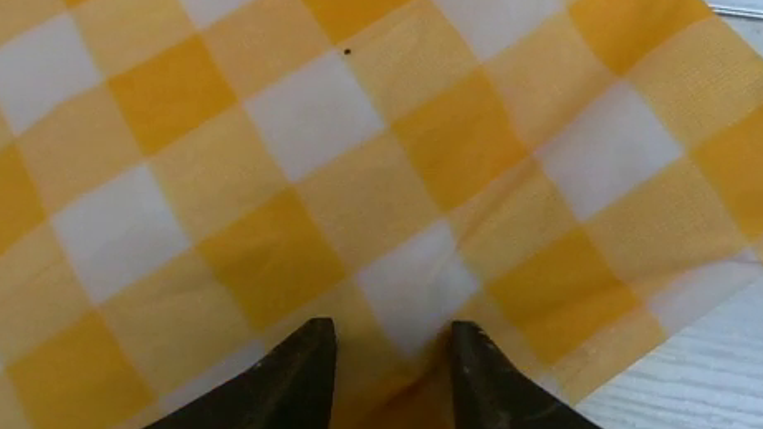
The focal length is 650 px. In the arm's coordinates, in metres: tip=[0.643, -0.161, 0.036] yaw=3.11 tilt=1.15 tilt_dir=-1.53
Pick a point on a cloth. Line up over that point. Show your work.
Cloth: at (234, 88)
Going straight down, the gripper lands at: (402, 313)
Gap right in the picture ≈ -0.041 m
Gap up in the picture ≈ 0.057 m
Picture right, in the arm's axes = (cos(yaw), sin(yaw)) = (cos(3.11), sin(3.11)) = (-1.000, 0.032)
Picture up, in the arm's axes = (-sin(yaw), cos(yaw)) = (-0.032, -1.000)
Move = gap right · picture right + gap up · picture up = -0.041 · (-1.000, 0.032) + 0.057 · (-0.032, -1.000) = (0.039, -0.058) m
Target = tip + move = (0.643, -0.161) + (0.039, -0.058) = (0.682, -0.219) m
Distance to move = √(0.039² + (-0.058)²) = 0.070 m
Lined up before moving (within 0.02 m)? 0.070 ≥ 0.02, so no
